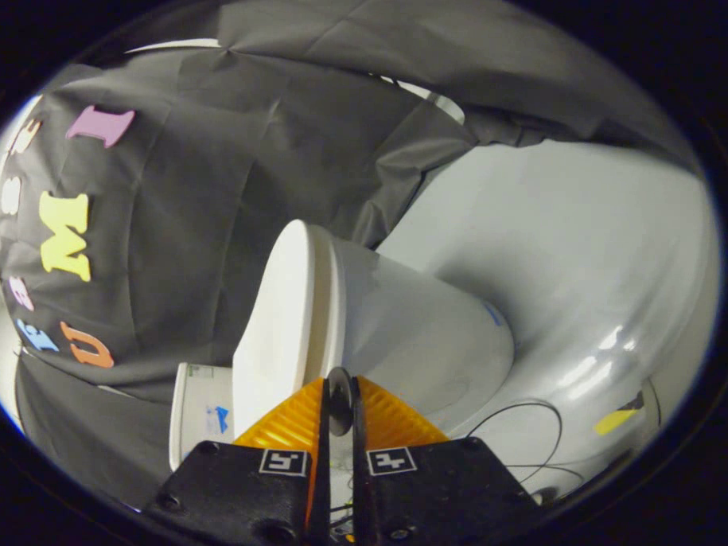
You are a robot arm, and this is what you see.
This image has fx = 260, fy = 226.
the spot at pixel (205, 367) camera range (cm) = 52.4
the spot at pixel (155, 361) camera range (cm) = 91.2
the spot at pixel (266, 250) camera range (cm) = 95.9
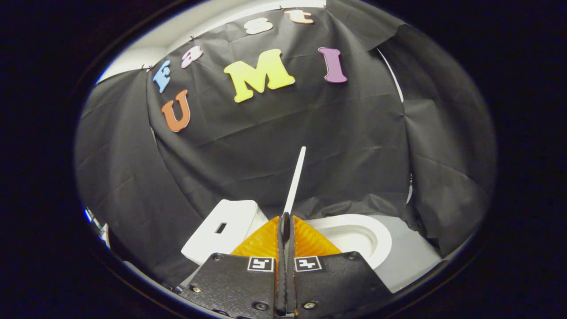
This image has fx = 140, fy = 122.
the spot at pixel (382, 89) camera range (cm) = 64.2
the spot at pixel (368, 208) camera range (cm) = 103.3
the spot at pixel (359, 218) camera range (cm) = 48.7
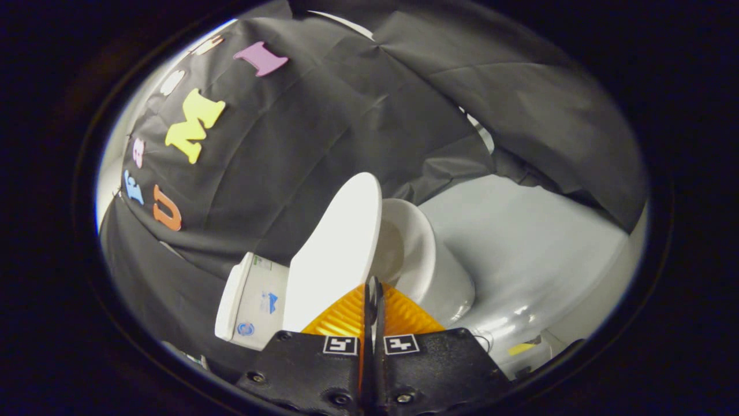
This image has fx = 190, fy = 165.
the spot at pixel (272, 202) camera range (cm) = 92.8
the spot at pixel (286, 293) camera range (cm) = 47.8
the spot at pixel (284, 241) camera range (cm) = 111.0
